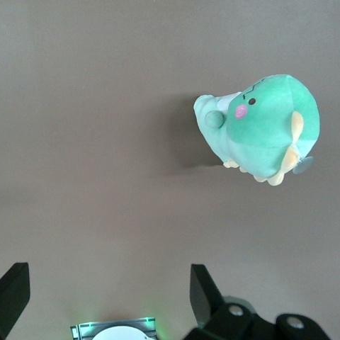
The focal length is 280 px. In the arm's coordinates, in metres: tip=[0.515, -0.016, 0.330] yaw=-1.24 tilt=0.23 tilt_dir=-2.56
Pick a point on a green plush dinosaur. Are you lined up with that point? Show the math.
Green plush dinosaur: at (263, 127)
Spot straight below the gripper: (111, 141)
Error right in the image ≈ 0.175 m
Error up in the image ≈ 0.053 m
Image right, in the arm's axes = (cos(yaw), sin(yaw)) = (cos(-1.24), sin(-1.24)) = (0.325, -0.946)
Image up, in the arm's axes = (-sin(yaw), cos(yaw)) = (0.946, 0.325)
Move = error right × image right + error up × image up = 0.175 × (0.325, -0.946) + 0.053 × (0.946, 0.325) = (0.107, -0.148) m
Goal = tip + move = (0.515, -0.016) + (0.107, -0.148) = (0.622, -0.164) m
Distance to move = √(0.107² + (-0.148)²) = 0.183 m
Lined up (within 0.02 m)? 0.183 ≥ 0.02, so no
